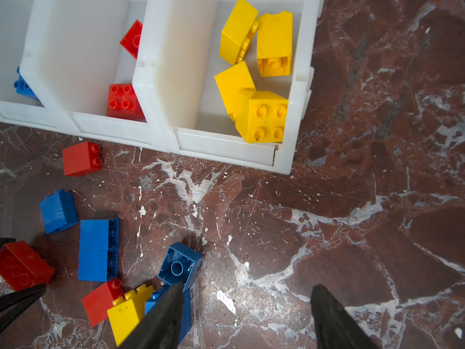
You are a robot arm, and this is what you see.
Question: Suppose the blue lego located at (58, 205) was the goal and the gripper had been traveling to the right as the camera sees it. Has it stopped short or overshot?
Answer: overshot

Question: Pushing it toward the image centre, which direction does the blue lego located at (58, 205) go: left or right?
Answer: right

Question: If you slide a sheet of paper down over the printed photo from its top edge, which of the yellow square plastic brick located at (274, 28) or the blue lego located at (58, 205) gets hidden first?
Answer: the yellow square plastic brick

